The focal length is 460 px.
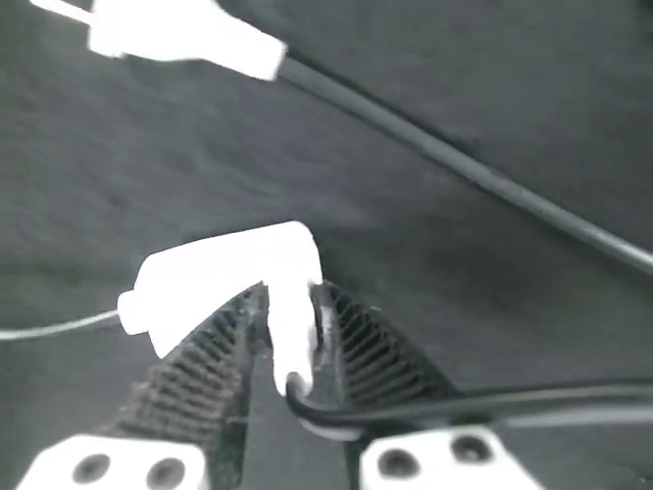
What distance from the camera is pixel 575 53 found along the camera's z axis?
103 millimetres

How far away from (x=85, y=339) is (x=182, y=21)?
10.6 cm

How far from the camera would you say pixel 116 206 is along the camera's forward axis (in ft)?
0.425

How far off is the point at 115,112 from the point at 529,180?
106 mm

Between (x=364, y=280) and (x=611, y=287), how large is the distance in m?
0.069

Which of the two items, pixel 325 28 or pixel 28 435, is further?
pixel 28 435

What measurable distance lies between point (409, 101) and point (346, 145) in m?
0.018

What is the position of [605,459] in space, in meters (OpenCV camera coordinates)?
(0.101, 0.079, 0.164)

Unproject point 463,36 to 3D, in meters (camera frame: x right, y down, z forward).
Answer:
(0.032, -0.045, 0.103)

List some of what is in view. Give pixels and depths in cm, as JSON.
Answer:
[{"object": "white two-prong plug", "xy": [230, 270], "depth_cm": 13.3}]

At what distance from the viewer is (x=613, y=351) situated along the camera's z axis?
14.2cm

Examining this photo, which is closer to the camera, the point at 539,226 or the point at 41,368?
the point at 539,226

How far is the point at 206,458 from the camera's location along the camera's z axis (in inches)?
3.00

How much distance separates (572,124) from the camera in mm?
110

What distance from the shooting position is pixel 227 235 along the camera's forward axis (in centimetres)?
13.1

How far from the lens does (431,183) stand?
0.120m

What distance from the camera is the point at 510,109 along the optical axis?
11.0 cm

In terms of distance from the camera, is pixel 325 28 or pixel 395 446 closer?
pixel 395 446
